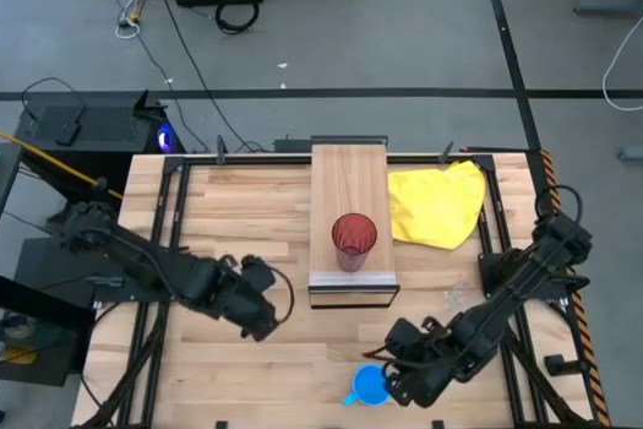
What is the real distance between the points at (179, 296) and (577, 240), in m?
0.650
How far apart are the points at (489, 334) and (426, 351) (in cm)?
13.3
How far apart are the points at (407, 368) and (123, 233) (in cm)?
55.0
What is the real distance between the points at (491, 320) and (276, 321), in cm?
37.5
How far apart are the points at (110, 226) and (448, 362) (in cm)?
57.6
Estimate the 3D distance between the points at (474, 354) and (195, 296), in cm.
43.2
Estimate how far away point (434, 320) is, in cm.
78.3
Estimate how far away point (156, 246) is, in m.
0.612
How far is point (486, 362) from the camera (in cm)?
59.9
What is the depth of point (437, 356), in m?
0.625
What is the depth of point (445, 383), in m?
0.611
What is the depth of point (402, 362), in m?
0.753
